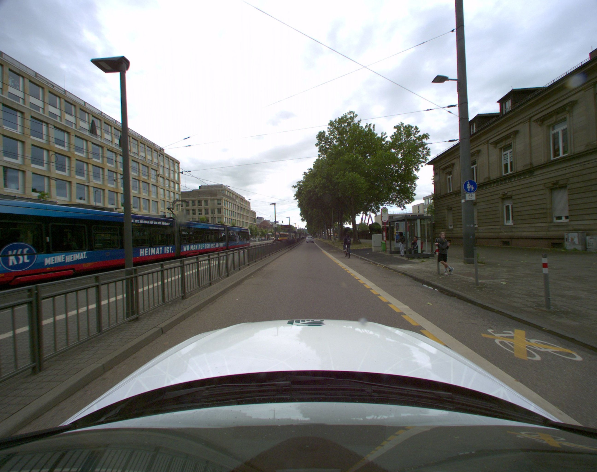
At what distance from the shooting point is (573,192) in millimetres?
12706

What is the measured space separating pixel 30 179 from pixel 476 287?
154 ft

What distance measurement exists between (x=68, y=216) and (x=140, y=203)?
45.1 meters

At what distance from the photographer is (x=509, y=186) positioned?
658 inches

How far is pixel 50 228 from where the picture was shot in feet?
31.0

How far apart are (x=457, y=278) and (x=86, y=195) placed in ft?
166

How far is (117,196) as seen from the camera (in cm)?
4225

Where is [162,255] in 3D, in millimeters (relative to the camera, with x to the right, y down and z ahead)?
(-10326, 1482, 16465)

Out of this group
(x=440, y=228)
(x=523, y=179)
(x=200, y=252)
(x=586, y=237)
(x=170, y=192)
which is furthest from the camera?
(x=170, y=192)

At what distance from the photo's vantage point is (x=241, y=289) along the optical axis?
663 centimetres

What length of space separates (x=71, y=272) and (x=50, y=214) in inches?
105

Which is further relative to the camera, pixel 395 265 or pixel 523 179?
pixel 523 179

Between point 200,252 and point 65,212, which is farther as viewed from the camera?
point 200,252

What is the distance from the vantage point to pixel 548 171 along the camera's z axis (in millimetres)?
13920

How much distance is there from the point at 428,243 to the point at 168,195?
78765mm

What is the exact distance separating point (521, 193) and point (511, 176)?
146cm

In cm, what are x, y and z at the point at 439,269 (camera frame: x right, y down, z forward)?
(500, 127, 818)

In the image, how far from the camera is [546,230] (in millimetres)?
14230

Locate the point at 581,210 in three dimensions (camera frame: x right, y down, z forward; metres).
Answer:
(15.39, -1.30, 12.34)

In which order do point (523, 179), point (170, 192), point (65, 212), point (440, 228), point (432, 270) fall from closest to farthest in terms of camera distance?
point (432, 270) → point (65, 212) → point (523, 179) → point (440, 228) → point (170, 192)

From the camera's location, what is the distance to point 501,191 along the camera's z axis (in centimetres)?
1744

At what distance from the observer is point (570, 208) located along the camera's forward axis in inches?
507

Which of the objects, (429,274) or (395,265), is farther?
(395,265)
